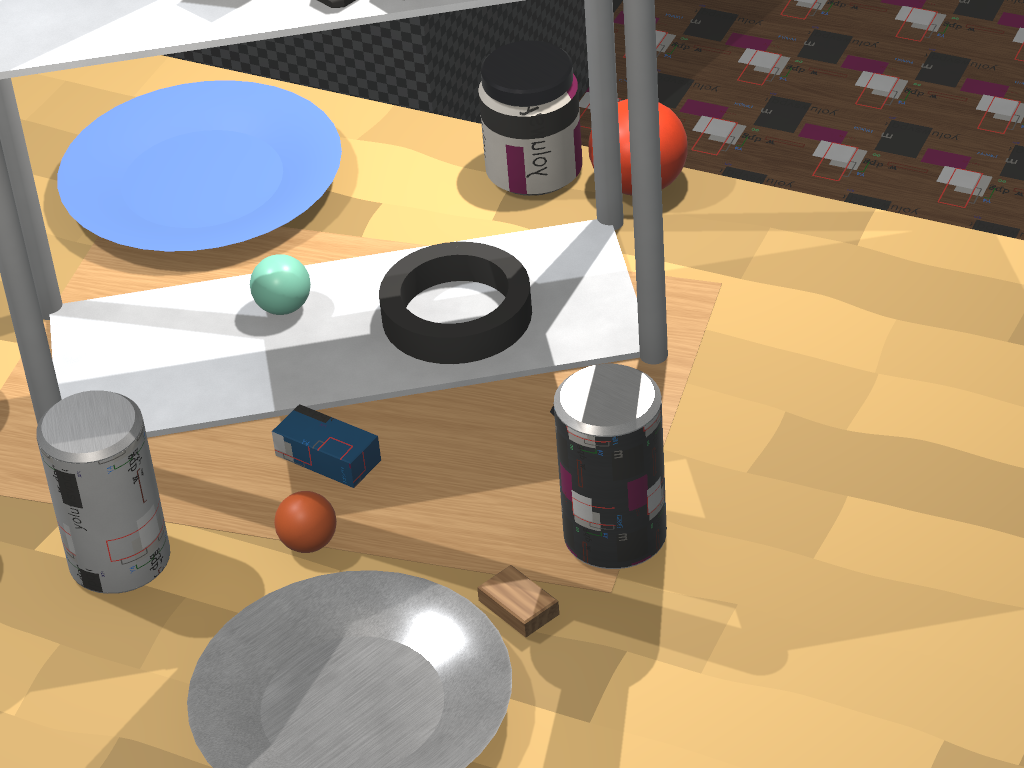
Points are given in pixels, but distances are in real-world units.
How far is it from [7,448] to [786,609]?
1.792ft

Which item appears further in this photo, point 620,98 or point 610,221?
point 620,98

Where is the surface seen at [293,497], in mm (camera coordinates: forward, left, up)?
(1717, 139, -72)

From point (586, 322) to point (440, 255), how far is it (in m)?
0.117

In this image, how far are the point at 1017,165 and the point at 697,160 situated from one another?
1.367ft

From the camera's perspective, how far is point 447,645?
5.416 feet

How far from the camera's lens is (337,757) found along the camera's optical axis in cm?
159.6

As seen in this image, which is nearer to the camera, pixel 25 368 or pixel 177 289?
pixel 25 368

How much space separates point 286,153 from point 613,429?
0.530m

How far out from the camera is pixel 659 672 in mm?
1635

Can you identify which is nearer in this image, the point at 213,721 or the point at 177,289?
the point at 213,721

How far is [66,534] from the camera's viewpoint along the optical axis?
1691 millimetres

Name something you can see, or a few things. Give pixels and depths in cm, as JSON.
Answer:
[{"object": "can", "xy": [104, 491], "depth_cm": 165.5}, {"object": "plate", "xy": [351, 677], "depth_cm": 164.4}]

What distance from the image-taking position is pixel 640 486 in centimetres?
165.7

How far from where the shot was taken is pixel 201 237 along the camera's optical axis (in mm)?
1971

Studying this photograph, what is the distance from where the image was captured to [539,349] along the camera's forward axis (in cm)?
186.2

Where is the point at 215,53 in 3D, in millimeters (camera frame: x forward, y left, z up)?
(3324, 366, 408)

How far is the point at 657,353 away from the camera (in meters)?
1.844
